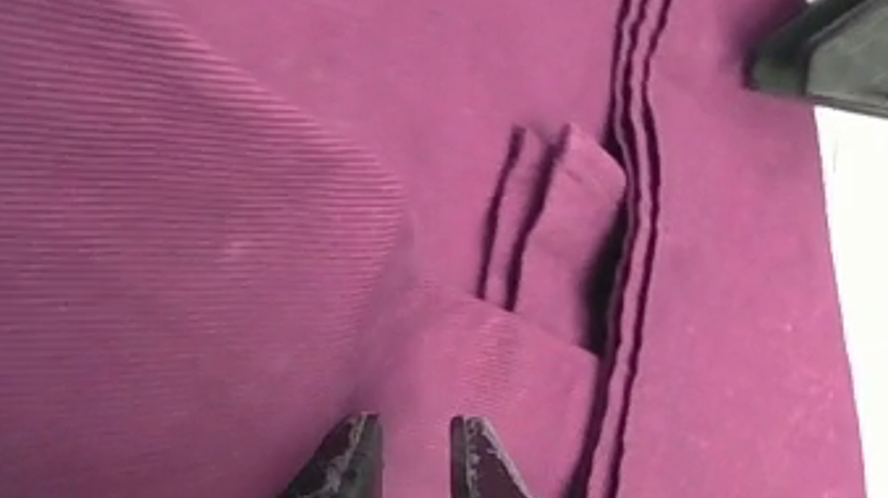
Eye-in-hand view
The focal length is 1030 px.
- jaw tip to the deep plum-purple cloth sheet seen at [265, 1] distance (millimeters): 63
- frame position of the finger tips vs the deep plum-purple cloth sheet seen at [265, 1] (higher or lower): lower
